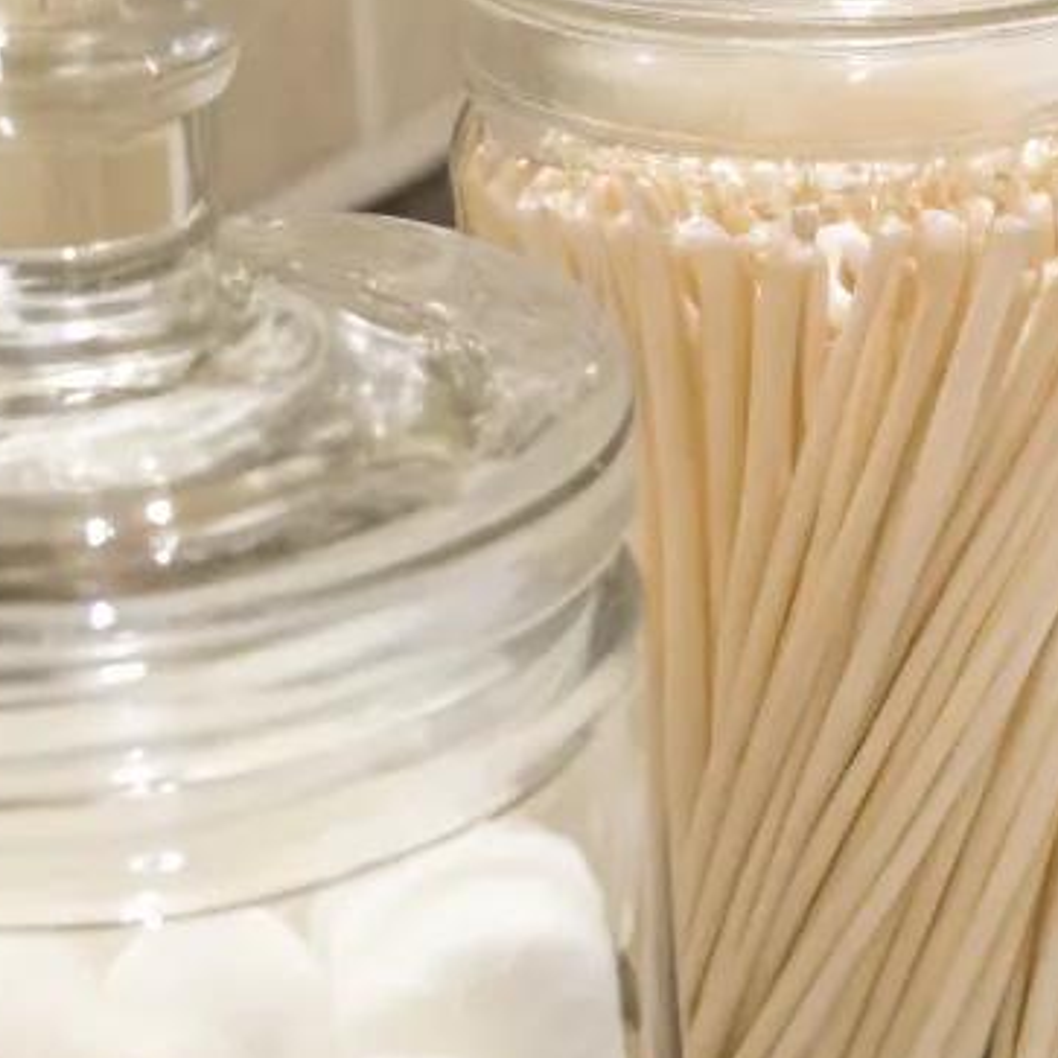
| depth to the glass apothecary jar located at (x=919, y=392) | 30 inches |
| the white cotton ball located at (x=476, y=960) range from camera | 26 inches |
